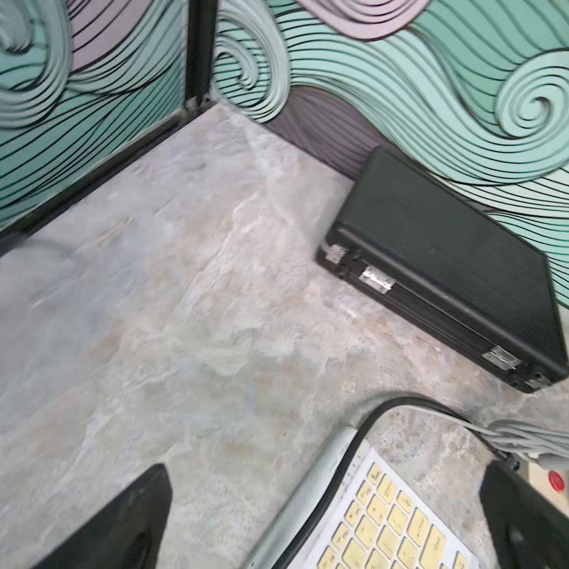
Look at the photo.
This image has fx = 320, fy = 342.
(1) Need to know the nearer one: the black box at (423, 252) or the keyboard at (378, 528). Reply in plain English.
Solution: Between the black box at (423, 252) and the keyboard at (378, 528), the one closer to the camera is the keyboard.
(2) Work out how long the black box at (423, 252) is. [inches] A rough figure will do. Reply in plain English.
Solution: Taking its longest dimension, the black box at (423, 252) measures about 11in.
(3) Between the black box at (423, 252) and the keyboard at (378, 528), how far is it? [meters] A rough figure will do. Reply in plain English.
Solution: Measured point to point, the keyboard at (378, 528) and the black box at (423, 252) are 0.25m apart.
